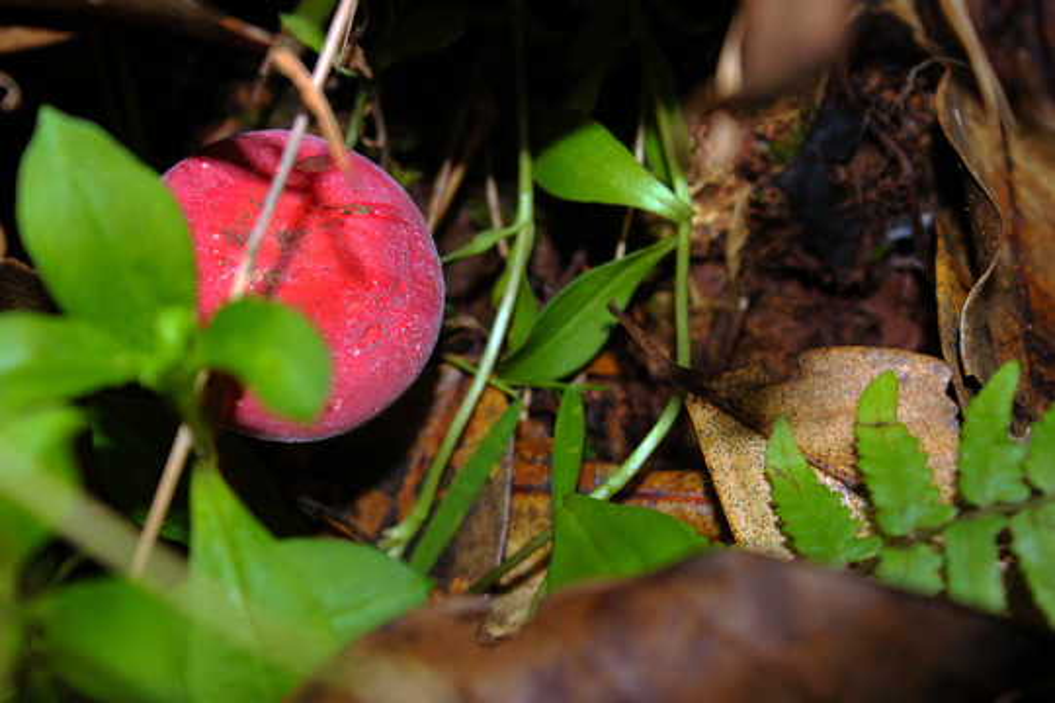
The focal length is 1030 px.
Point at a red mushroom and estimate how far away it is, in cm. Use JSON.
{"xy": [319, 266], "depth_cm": 17.1}
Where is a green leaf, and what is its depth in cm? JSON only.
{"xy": [102, 229], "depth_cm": 14.1}
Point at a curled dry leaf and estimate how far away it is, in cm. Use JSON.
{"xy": [809, 420], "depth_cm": 19.1}
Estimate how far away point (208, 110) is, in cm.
23.9
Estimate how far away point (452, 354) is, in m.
0.24
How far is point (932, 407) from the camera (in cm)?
18.7
